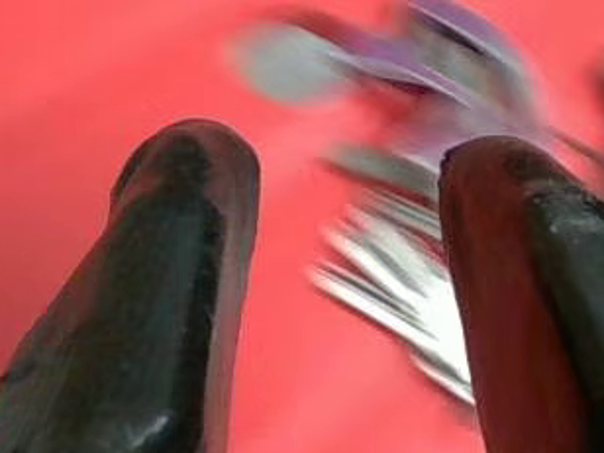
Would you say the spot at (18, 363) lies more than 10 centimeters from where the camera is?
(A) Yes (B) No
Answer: B
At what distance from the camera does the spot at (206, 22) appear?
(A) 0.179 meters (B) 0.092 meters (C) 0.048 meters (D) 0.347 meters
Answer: A
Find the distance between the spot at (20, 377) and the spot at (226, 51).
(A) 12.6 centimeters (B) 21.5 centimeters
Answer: A
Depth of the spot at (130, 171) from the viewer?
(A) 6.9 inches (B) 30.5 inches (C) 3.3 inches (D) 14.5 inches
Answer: C
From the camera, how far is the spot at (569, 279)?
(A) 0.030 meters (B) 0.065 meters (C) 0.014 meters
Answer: B
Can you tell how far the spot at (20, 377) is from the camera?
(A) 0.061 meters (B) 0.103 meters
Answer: A
